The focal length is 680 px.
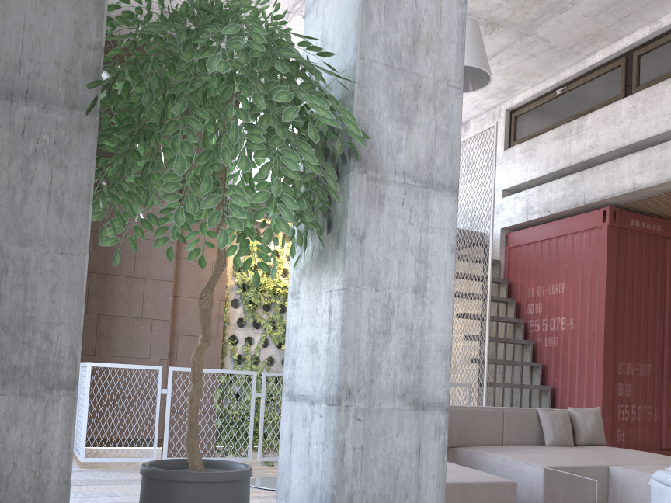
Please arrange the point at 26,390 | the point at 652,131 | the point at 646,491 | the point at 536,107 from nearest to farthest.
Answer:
the point at 26,390, the point at 646,491, the point at 652,131, the point at 536,107

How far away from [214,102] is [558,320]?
23.5 ft

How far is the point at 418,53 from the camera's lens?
2.34 meters

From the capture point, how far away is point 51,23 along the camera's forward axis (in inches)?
73.2

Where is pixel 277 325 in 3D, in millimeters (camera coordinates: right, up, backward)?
(-814, -1044, -9557)

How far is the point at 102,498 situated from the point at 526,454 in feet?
10.6

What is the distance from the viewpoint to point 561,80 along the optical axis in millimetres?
9134

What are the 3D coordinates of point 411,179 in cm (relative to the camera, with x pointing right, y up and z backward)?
(25, 23, -225)

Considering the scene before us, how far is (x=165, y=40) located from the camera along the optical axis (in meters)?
2.06

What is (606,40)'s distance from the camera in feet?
27.4

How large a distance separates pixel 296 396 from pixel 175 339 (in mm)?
6813

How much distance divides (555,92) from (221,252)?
8.11m

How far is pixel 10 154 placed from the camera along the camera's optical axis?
176 cm

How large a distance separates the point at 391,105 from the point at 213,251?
7.23m

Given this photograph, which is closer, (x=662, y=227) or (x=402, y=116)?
(x=402, y=116)

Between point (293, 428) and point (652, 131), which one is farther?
point (652, 131)

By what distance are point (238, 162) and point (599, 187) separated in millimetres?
7203

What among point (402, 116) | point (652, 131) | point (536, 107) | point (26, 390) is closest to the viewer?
point (26, 390)

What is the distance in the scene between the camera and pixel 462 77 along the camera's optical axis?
240 centimetres

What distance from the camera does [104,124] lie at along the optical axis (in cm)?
209

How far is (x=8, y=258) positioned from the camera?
172cm

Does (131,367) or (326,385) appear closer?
(326,385)

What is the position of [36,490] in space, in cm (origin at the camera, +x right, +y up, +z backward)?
(-75, -59, -165)
